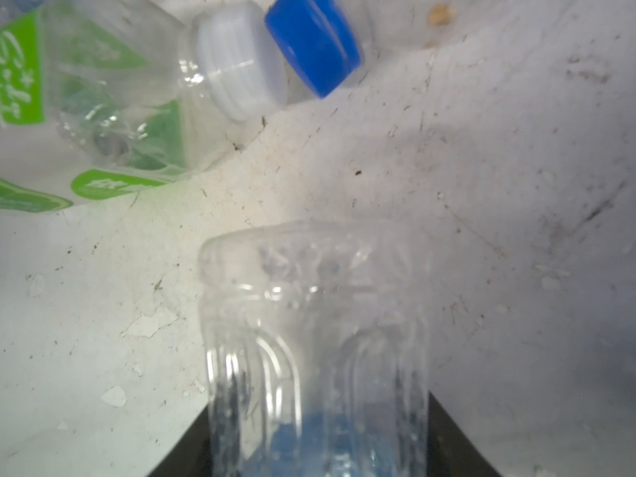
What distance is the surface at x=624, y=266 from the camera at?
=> About 3.6 in.
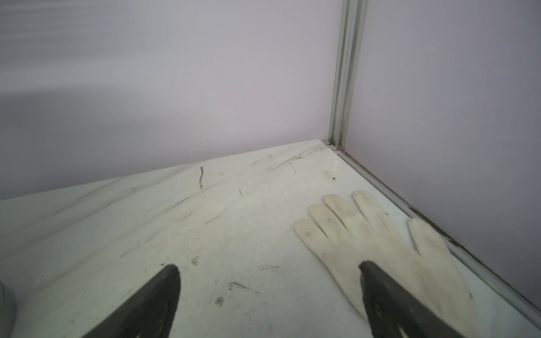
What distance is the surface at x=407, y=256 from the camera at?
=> About 8.2 in.
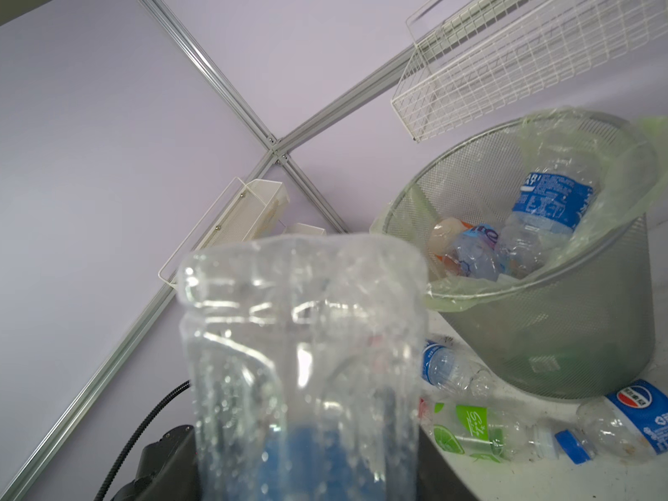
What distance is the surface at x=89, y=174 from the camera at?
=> About 21.6 in.
